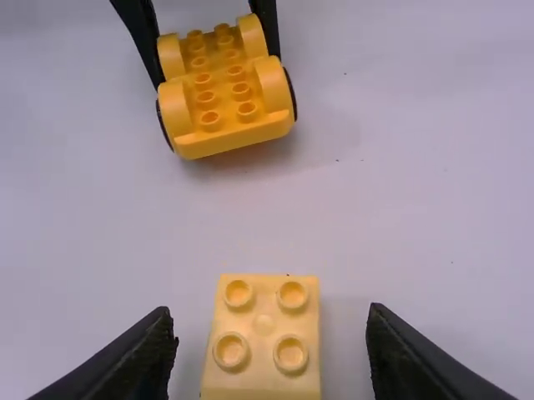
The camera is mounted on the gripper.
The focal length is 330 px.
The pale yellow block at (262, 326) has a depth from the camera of 9 centimetres.
